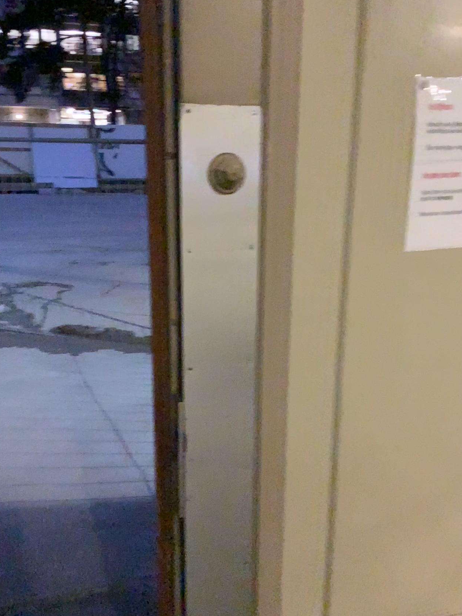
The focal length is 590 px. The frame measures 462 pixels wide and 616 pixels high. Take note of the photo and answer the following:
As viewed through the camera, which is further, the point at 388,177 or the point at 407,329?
the point at 407,329

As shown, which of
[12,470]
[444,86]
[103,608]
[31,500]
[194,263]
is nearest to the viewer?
[194,263]

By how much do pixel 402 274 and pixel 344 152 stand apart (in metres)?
0.26

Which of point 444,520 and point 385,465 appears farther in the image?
point 444,520

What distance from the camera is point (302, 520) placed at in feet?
3.73

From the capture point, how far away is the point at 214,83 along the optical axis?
0.87 metres

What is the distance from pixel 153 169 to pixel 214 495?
578mm

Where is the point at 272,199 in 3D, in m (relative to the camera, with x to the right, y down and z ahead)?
(0.07, -0.18, 0.95)

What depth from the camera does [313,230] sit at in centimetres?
100

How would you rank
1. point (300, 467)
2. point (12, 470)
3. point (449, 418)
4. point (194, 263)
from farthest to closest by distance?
point (12, 470) > point (449, 418) > point (300, 467) > point (194, 263)

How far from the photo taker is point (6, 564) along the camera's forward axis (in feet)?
7.27

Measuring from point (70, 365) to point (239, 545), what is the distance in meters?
3.68

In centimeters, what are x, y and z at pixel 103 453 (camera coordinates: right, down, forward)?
(-68, 78, 312)

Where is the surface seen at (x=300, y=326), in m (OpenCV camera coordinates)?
(0.12, 0.03, 1.03)

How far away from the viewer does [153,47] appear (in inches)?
34.7

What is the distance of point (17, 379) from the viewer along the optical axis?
168 inches

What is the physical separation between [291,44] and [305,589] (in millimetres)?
1003

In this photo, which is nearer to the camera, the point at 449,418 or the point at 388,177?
the point at 388,177

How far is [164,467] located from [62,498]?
6.19 ft

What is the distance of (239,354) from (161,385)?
142 mm

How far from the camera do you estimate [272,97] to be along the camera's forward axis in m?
0.91

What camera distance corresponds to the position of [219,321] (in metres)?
0.97

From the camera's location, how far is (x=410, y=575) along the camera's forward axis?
1263 millimetres
